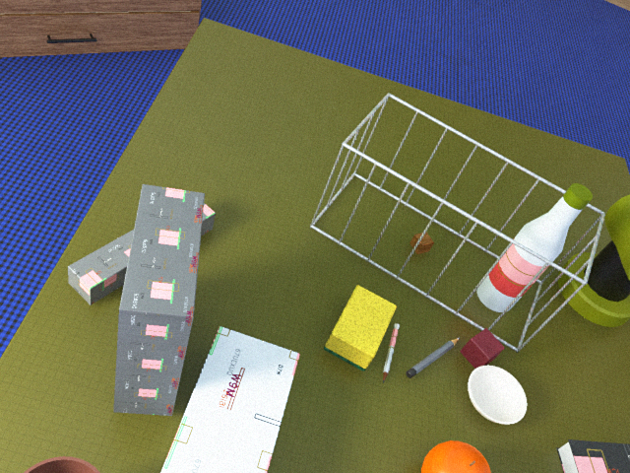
The depth of the block at (481, 349) is 82 centimetres.
From where the picture was taken, the box at (157, 300) is about 54 centimetres away.
The distance of the bottle at (539, 240) from the box at (157, 300) is about 52 centimetres.
Seen from the camera, the sponge at (360, 328) lies at a depth of 79 centimetres.
In the comparison between the point at (481, 458) and the bottle at (539, 240), the closer to the camera is the point at (481, 458).
